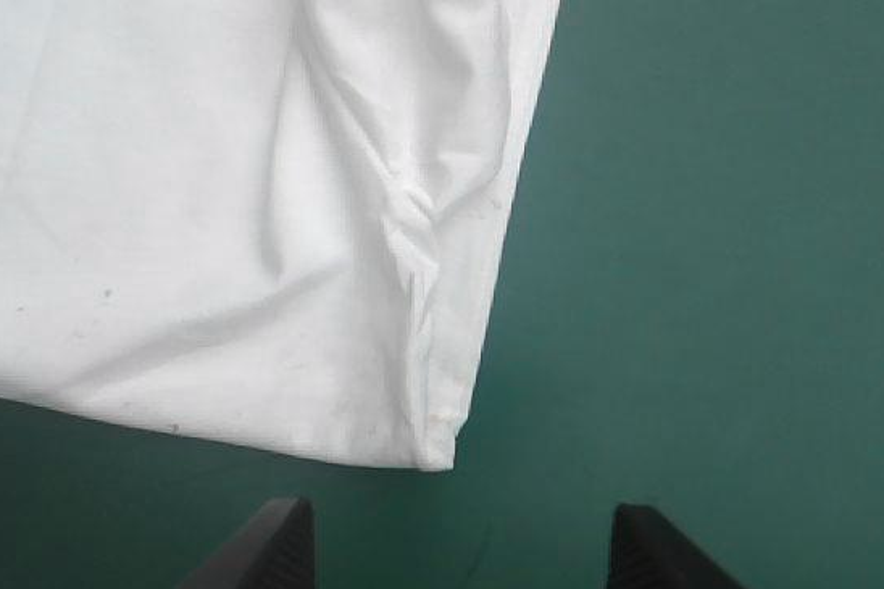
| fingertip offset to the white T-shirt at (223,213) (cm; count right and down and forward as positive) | -8, -2, +15 |
